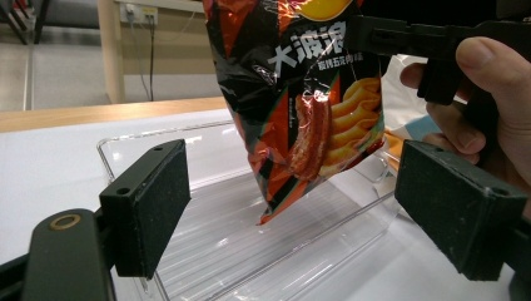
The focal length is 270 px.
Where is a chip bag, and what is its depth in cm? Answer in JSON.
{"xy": [299, 84], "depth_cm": 20.2}
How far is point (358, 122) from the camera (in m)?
0.22
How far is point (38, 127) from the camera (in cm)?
36.2
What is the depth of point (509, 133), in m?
0.18
